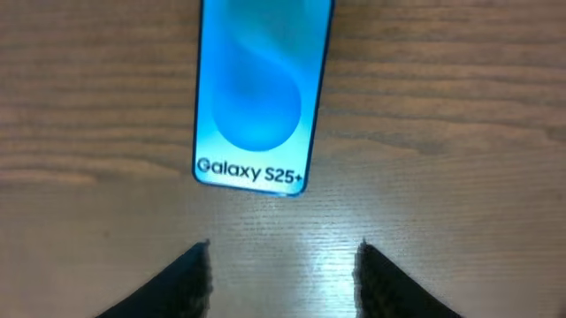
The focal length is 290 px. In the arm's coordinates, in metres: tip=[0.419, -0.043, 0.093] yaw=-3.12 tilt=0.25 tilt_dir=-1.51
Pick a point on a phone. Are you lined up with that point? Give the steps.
Phone: at (263, 35)
Where the gripper would land: (285, 182)
Error right in the picture ≈ -0.013 m
Error up in the picture ≈ 0.087 m
Picture right, in the arm's axes = (cos(yaw), sin(yaw)) = (cos(-3.12), sin(-3.12)) = (-1.000, -0.022)
Picture up, in the arm's axes = (-sin(yaw), cos(yaw)) = (0.022, -1.000)
Move = error right × picture right + error up × picture up = -0.013 × (-1.000, -0.022) + 0.087 × (0.022, -1.000) = (0.015, -0.087) m
New position = tip + move = (0.419, -0.043) + (0.015, -0.087) = (0.434, -0.130) m
Length of the move = √(0.015² + (-0.087)²) = 0.088 m
Lined up (within 0.02 m)? 0.088 ≥ 0.02, so no
